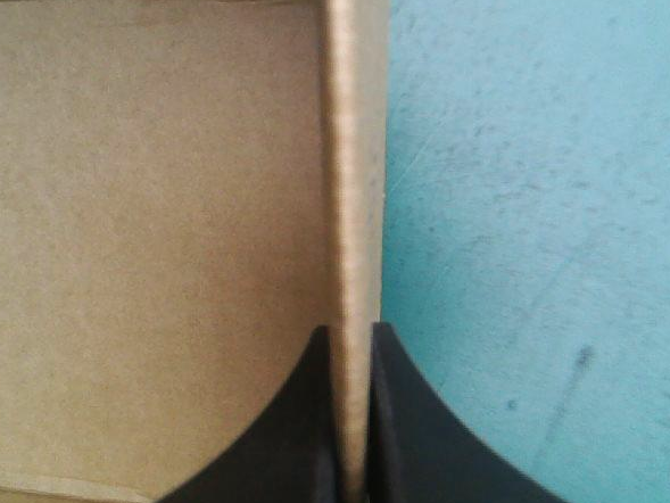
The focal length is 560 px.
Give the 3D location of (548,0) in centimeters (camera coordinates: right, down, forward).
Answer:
(9.1, -10.7, 23.4)

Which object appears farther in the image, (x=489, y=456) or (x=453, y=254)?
(x=453, y=254)

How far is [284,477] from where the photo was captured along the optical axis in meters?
0.069

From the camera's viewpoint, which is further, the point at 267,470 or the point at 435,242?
the point at 435,242

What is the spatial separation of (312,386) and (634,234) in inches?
8.04

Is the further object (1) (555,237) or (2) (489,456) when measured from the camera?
(1) (555,237)

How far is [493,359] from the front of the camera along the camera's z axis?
0.257 meters

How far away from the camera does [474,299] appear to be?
0.255 m

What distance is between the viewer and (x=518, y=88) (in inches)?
9.49

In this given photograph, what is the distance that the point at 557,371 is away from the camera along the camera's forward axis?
0.836ft

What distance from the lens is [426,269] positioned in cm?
25.5

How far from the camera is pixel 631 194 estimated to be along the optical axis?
0.242 m

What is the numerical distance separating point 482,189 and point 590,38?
7.8 cm

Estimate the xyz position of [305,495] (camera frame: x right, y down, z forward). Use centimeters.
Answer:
(-0.3, 2.7, 6.4)

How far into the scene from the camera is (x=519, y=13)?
23.6 cm

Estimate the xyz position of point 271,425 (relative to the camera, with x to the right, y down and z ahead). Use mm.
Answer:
(-9, 25, 83)

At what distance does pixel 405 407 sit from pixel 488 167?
18.1cm

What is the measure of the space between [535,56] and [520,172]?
0.050 m

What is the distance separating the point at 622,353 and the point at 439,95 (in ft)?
0.458

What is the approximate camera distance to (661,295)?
246 mm

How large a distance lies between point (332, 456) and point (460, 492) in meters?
0.018
